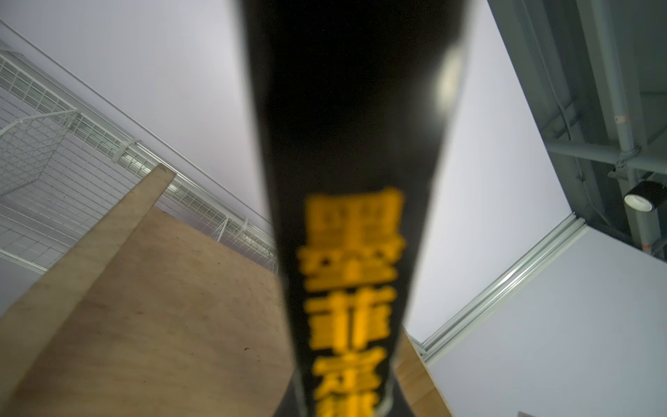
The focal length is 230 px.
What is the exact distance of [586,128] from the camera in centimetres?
225.1

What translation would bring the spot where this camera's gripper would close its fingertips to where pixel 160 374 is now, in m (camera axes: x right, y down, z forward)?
(-0.104, 0.043, 0.044)

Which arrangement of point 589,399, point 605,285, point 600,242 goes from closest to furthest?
point 589,399 → point 605,285 → point 600,242

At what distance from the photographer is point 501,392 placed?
0.532 meters

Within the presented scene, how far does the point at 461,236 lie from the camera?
1.858 feet

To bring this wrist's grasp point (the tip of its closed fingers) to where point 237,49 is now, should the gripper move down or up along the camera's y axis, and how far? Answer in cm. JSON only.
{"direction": "up", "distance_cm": 26.2}

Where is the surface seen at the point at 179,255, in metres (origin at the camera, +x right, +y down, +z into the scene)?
(-0.142, 0.042, 0.210)

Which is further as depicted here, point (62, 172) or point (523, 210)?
point (523, 210)

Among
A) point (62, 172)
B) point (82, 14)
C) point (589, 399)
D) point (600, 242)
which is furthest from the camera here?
point (600, 242)

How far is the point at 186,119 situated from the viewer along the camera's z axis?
0.356m

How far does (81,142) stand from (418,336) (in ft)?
2.662

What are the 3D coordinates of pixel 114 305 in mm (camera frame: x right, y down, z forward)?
(-140, 58, 146)

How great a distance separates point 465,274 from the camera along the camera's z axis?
61.8 centimetres

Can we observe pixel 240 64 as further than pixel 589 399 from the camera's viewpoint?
No

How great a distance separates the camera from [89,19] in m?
0.295

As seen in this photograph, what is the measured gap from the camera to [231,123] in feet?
1.219

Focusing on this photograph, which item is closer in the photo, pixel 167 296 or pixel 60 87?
pixel 167 296

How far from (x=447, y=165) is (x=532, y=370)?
47.0 cm

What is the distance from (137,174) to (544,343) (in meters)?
0.866

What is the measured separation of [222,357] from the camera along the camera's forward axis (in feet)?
0.569

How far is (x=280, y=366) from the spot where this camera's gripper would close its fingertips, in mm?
150

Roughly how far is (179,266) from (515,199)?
666mm

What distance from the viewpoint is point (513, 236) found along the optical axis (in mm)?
602

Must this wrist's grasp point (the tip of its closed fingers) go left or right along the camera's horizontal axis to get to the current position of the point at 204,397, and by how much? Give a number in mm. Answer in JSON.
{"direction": "left", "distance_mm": 83}

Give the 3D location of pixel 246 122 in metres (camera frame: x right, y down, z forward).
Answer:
(-0.145, -0.124, 0.376)

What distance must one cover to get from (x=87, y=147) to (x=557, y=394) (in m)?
0.932

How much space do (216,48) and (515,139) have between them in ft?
1.896
